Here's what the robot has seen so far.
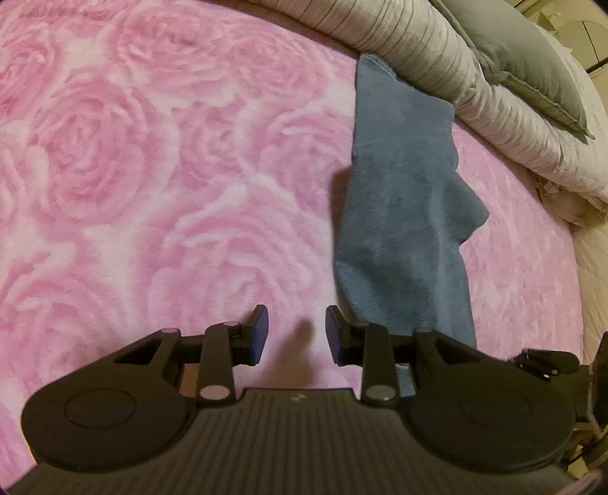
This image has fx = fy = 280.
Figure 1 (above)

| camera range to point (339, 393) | 6.3 cm |
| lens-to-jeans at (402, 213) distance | 21.3 cm |
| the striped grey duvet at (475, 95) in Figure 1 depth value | 32.2 cm |
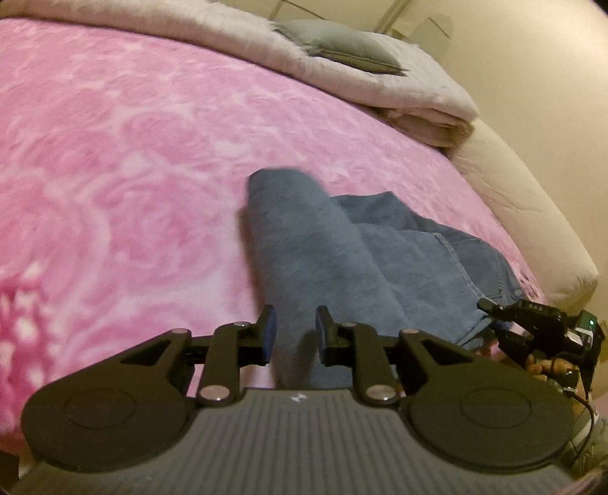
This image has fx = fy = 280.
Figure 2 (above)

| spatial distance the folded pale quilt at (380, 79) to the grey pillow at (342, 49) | 17.2 cm |
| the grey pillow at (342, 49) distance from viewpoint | 77.9 cm |
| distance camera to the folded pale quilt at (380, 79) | 85.0 cm |
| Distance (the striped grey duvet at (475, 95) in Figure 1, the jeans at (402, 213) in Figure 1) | 28.4 cm |
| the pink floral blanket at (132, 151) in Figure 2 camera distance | 25.9 cm |
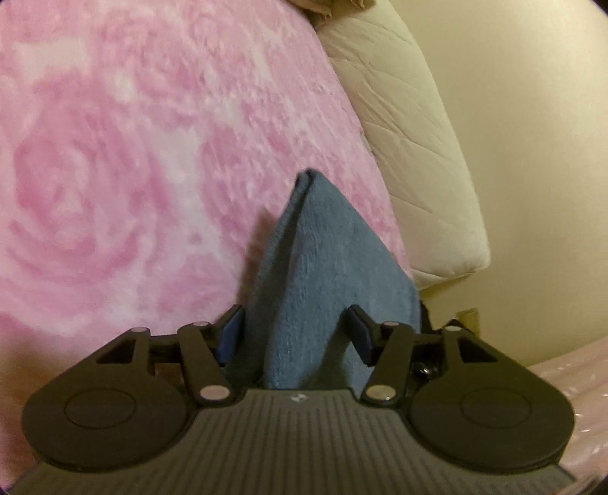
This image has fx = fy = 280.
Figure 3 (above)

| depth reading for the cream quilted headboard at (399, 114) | 68.2 cm |
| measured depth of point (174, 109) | 17.3 cm |
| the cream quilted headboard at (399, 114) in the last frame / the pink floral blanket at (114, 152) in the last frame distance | 73.0 cm |
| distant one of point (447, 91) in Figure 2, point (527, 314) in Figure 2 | point (447, 91) in Figure 2 |
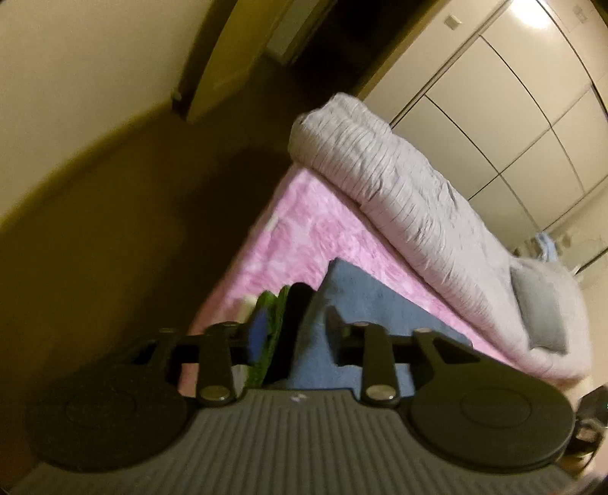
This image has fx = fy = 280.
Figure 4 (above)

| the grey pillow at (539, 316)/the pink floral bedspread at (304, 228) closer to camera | the pink floral bedspread |
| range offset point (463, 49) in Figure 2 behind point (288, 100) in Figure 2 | 66.2 cm |
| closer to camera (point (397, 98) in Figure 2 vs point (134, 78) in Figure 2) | point (134, 78) in Figure 2 |
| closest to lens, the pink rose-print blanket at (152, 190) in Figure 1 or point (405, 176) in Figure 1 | the pink rose-print blanket at (152, 190) in Figure 1 |
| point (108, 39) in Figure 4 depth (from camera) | 60.3 cm |
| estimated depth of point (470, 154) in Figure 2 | 111.2 cm |
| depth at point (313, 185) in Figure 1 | 22.9 cm |
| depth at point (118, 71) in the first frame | 17.2 cm |
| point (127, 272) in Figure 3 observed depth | 12.1 cm |
